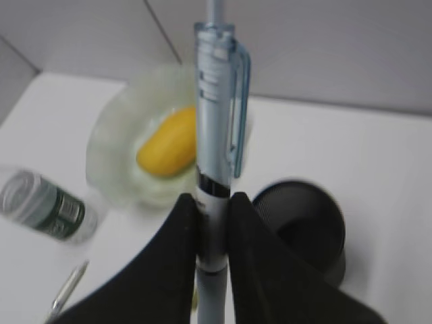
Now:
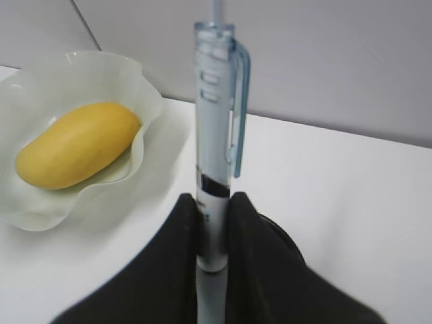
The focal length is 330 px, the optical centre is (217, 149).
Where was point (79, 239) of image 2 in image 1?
hidden
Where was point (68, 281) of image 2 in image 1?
hidden
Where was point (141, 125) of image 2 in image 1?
hidden
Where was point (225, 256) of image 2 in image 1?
moved
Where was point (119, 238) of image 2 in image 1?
hidden
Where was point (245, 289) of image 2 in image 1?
on the gripper
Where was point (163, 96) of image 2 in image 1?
hidden
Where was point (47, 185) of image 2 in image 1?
[160, 173]
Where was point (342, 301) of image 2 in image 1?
on the gripper
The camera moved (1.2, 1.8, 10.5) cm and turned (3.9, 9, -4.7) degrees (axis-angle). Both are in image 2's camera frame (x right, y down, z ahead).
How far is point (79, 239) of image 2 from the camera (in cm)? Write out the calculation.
Match in image 1: hidden, so can't triangulate
Estimated depth ≈ 28.5 cm
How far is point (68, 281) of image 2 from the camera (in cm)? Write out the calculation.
Match in image 1: hidden, so can't triangulate
Estimated depth ≈ 26.6 cm
